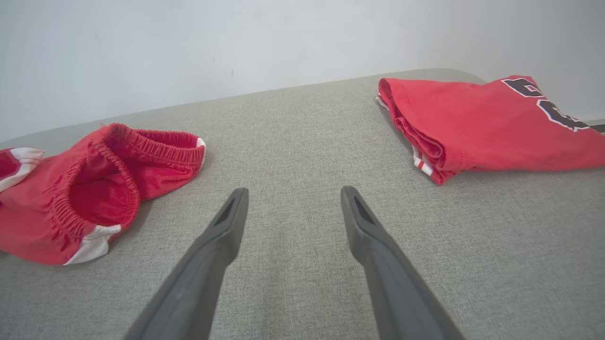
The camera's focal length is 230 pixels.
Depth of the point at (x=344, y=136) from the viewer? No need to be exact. 0.26 m
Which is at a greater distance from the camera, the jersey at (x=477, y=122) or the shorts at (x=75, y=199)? the jersey
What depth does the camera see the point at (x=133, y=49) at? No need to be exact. 0.50 m
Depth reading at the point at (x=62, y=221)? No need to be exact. 0.16 m
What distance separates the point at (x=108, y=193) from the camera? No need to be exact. 0.19 m
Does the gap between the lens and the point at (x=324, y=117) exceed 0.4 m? nope
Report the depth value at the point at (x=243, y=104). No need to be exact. 0.37 m
